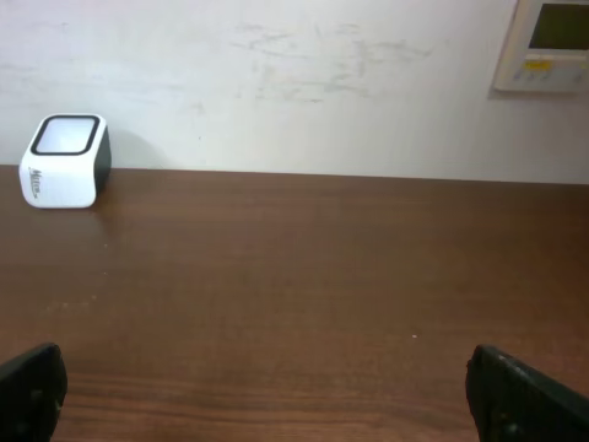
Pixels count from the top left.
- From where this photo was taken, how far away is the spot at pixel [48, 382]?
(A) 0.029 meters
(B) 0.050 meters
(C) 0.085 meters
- C
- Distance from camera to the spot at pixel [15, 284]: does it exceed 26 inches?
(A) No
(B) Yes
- A
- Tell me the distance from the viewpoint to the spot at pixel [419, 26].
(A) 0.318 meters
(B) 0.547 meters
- B
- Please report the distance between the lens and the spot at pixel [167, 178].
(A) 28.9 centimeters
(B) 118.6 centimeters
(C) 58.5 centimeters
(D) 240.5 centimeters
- C
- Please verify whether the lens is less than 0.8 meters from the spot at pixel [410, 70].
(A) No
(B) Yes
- B
